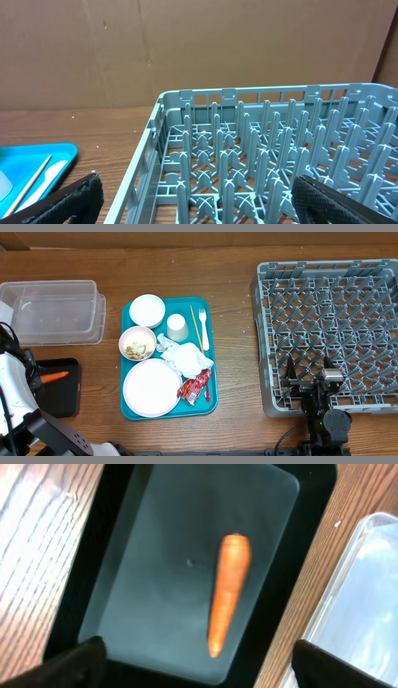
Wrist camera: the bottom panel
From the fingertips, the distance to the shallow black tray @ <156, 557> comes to 12.8 centimeters.
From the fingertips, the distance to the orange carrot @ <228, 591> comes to 11.9 centimeters.
